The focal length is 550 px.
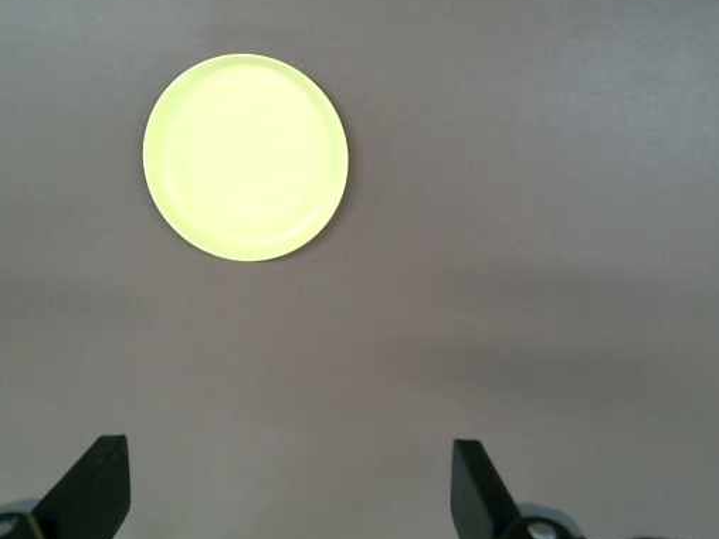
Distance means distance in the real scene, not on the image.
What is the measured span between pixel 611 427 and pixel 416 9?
0.46 metres

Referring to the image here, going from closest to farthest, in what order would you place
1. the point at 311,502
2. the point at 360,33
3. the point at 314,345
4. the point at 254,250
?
the point at 360,33 → the point at 254,250 → the point at 314,345 → the point at 311,502

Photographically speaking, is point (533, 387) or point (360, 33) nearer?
point (360, 33)

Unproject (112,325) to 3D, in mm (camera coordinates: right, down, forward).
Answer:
(-249, 57, 543)

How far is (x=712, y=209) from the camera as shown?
53.2cm

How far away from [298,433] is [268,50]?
38.2 cm

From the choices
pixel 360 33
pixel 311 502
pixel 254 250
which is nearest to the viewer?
pixel 360 33

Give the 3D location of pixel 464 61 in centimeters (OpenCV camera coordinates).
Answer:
(9.4, -18.7, 49.1)

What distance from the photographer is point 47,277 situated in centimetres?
52.8

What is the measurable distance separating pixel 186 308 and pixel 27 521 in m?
0.45

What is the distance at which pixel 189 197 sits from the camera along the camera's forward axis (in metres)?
0.51

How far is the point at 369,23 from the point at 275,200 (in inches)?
7.08

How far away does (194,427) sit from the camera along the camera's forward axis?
57.5 centimetres

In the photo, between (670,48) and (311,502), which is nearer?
(670,48)

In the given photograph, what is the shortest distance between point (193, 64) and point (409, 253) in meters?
0.27

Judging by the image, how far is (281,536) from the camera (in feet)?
2.01

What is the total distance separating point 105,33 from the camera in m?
0.47

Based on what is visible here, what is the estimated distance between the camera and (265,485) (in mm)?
594

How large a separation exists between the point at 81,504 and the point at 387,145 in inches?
16.99

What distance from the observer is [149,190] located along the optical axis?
510mm

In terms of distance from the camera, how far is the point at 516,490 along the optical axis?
1.978 feet

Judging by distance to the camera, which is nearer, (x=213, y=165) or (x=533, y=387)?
(x=213, y=165)

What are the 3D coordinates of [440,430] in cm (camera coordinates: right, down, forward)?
(8.4, 16.8, 58.3)
